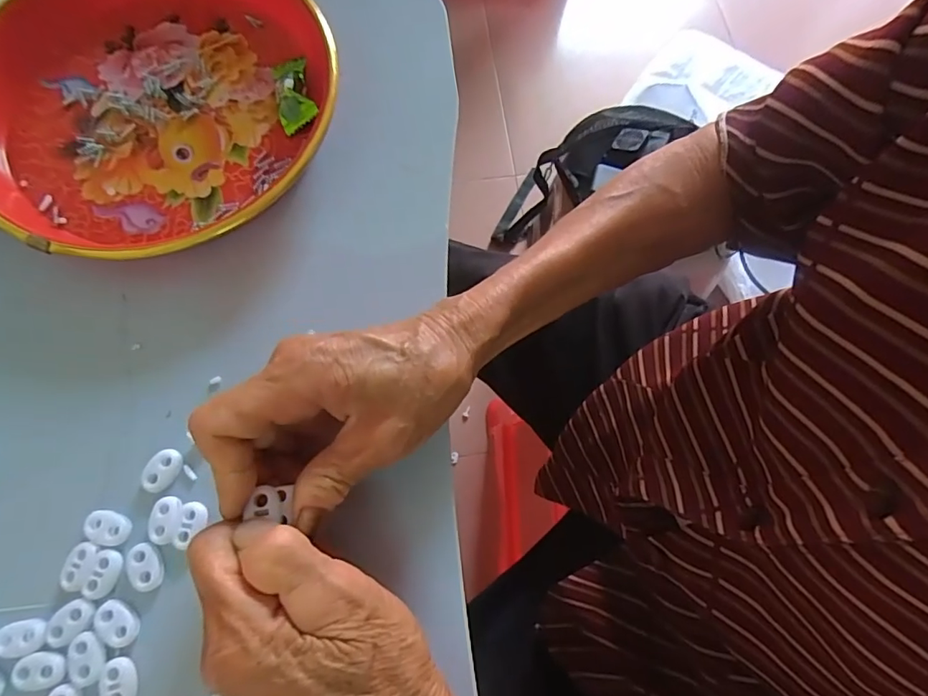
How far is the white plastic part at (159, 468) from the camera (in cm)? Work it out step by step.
Edge pixels: (176, 450), (146, 491)
Actual size ≈ 2.6 cm
Size in the image = √((176 - 146)² + (491 - 450)²) = 51 px
Focal length ≈ 510 px
Depth = focal length · actual size / size in the image = 510 · 2.6 / 51 = 26.0 cm
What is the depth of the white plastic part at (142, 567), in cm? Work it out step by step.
Edge pixels: (144, 542), (144, 592)
Actual size ≈ 2.4 cm
Size in the image = 592 - 542 = 50 px
Depth = focal length · actual size / size in the image = 510 · 2.4 / 50 = 24.5 cm
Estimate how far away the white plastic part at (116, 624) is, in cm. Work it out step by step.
Edge pixels: (116, 599), (116, 649)
Actual size ≈ 2.3 cm
Size in the image = 649 - 599 = 50 px
Depth = focal length · actual size / size in the image = 510 · 2.3 / 50 = 23.5 cm
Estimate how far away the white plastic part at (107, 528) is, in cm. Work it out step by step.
Edge pixels: (82, 527), (132, 527)
Actual size ≈ 2.4 cm
Size in the image = 132 - 82 = 50 px
Depth = focal length · actual size / size in the image = 510 · 2.4 / 50 = 24.5 cm
